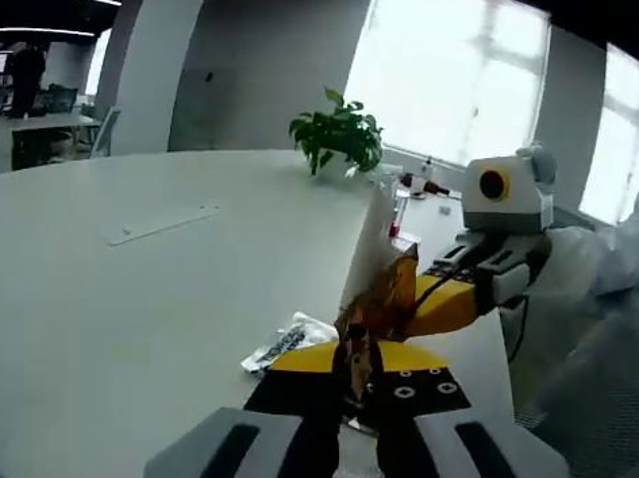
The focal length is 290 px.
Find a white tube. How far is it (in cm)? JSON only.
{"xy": [369, 243], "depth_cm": 27.6}
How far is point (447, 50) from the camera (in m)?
2.235
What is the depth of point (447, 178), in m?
2.353
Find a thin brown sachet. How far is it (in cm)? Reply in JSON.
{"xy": [380, 293], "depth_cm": 13.2}
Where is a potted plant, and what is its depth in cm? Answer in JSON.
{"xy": [339, 135], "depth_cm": 102.3}
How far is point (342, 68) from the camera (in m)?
2.499
